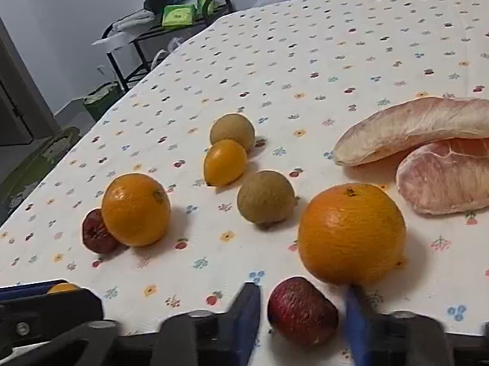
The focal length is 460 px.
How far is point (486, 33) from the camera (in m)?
0.327
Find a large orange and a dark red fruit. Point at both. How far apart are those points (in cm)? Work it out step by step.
Large orange: at (350, 230), depth ≈ 16.1 cm
Dark red fruit: at (302, 315), depth ≈ 15.4 cm
Difference in the image plane ≈ 3.4 cm
Depth difference = 16.1 − 15.4 = 0.7 cm
Straight-line distance = √(difference in the image plane² + depth difference²) = √(3.4² + 0.7²) = 3.5 cm
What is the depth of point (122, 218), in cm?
22.2
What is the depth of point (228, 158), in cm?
25.6
